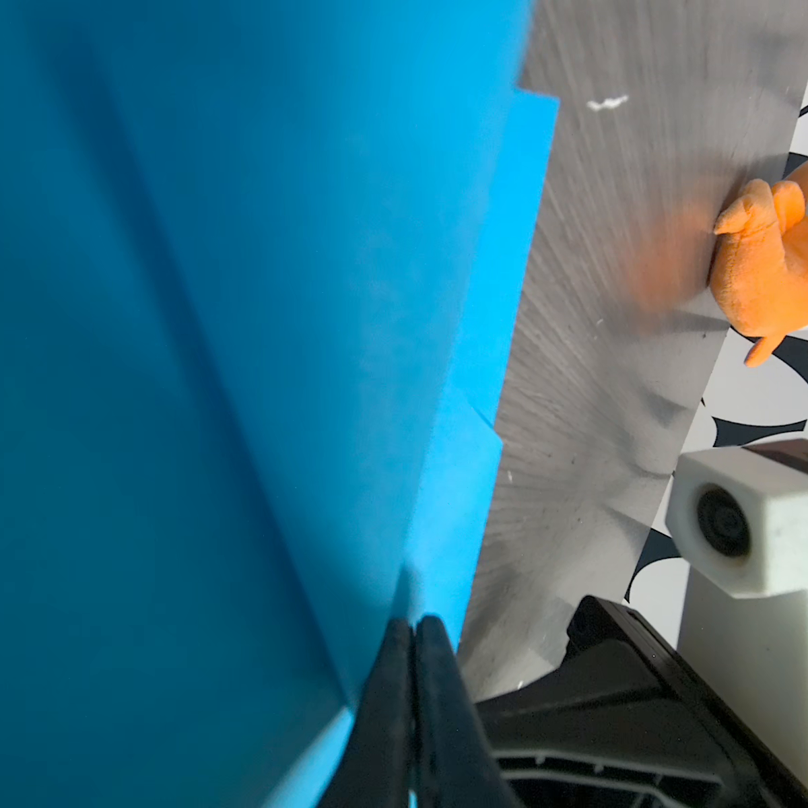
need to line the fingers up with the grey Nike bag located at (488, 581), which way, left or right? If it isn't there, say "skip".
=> skip
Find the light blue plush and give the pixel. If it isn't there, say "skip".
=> skip
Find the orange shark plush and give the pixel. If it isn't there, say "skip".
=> (794, 258)
